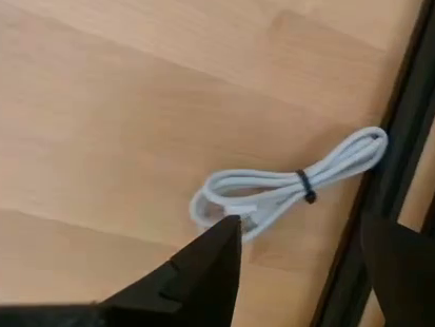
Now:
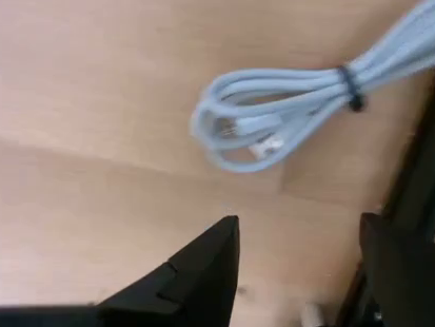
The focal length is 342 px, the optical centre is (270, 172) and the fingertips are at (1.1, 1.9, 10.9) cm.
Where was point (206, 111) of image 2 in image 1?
[202, 199]
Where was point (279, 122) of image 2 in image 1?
[255, 209]
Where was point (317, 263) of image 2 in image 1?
[276, 322]
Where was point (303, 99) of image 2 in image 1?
[274, 193]
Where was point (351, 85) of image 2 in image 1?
[307, 185]
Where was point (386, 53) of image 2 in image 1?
[331, 164]
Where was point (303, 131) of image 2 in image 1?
[273, 216]
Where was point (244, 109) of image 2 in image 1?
[230, 199]
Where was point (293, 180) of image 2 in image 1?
[261, 253]
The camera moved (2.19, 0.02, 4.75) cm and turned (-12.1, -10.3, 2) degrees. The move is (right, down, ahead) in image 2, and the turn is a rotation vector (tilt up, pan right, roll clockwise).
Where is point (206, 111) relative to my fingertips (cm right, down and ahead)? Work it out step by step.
In image 1: (202, 199)
Lens distortion: small
Without the rotation = (202, 199) rotated by (12.1, 10.3, -2) degrees = (264, 128)
Shift in x = 264 - 206 = 58 px
Pixels from centre = 264 - 270 = -6 px
Depth = (focal length * move right - pixels from centre * move ahead) / shift = (342 * 2.19 - (-6) * 4.75) / 58 = (748.98 - (-28.5)) / 58 = 777.48 / 58 = 13.4 cm
Right of the camera = (x - centre x) * depth / focal length = (206 - 270) * 13.4 / 342 = -2.5 cm
Down from the camera = (y - centre y) * depth / focal length = (111 - 172) * 13.4 / 342 = -2.4 cm
Offset = (right, down, depth) - fingertips = (-2.5, -2.4, 13.4) - (1.1, 1.9, 10.9) = (-3.6, -4.3, 2.5) cm
Would closing now pinch that exact spot? no
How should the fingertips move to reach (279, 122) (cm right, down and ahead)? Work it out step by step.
In image 1: (255, 209)
Lens distortion: small
Without the rotation = (255, 209) rotated by (12.1, 10.3, -2) degrees = (317, 136)
Shift in x = 317 - 279 = 38 px
Pixels from centre = 317 - 270 = 47 px
Depth = (focal length * move right - pixels from centre * move ahead) / shift = (342 * 2.19 - 47 * 4.75) / 38 = (748.98 - 223.25) / 38 = 525.73 / 38 = 13.8 cm
Right of the camera = (x - centre x) * depth / focal length = (279 - 270) * 13.8 / 342 = 0.4 cm
Down from the camera = (y - centre y) * depth / focal length = (122 - 172) * 13.8 / 342 = -2.0 cm
Offset = (right, down, depth) - fingertips = (0.4, -2.0, 13.8) - (1.1, 1.9, 10.9) = (-0.7, -3.9, 2.9) cm
Would closing now pinch that exact spot? no
